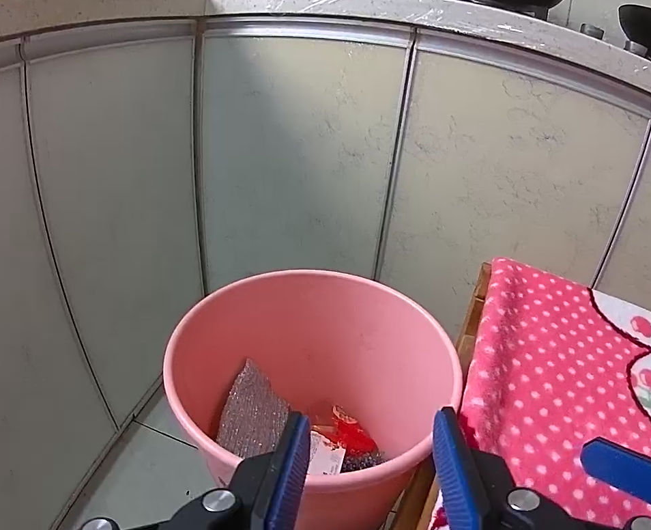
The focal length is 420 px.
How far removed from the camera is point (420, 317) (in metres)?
0.348

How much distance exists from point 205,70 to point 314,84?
0.210 meters

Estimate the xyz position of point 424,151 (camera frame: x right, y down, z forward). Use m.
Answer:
(0.150, -0.181, 0.631)

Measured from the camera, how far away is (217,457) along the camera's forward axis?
21.6cm

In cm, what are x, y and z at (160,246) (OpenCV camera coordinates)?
(-30.0, -3.8, 72.1)

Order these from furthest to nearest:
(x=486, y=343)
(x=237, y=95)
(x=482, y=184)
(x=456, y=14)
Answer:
(x=237, y=95) → (x=482, y=184) → (x=456, y=14) → (x=486, y=343)

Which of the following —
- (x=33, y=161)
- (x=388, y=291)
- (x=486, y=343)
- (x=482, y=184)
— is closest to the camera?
(x=486, y=343)

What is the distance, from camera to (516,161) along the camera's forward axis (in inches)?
23.11

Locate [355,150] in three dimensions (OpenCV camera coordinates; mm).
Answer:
(45, -187, 667)

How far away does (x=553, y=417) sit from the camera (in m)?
0.256

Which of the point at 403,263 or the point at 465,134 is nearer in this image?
the point at 465,134

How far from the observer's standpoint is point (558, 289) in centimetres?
38.3

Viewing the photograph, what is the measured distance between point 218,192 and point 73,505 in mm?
649

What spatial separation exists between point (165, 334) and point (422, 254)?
52.0cm

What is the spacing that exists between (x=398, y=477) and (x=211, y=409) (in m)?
0.193

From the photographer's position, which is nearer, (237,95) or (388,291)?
(388,291)

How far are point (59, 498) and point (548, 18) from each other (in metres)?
1.496

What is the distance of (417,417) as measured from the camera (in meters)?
0.349

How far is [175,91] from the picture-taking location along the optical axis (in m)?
0.643

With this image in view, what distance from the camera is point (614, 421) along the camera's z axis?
0.249 metres

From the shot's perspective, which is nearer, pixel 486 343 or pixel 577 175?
pixel 486 343

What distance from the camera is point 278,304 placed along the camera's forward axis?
390mm

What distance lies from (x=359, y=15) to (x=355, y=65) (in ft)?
0.271
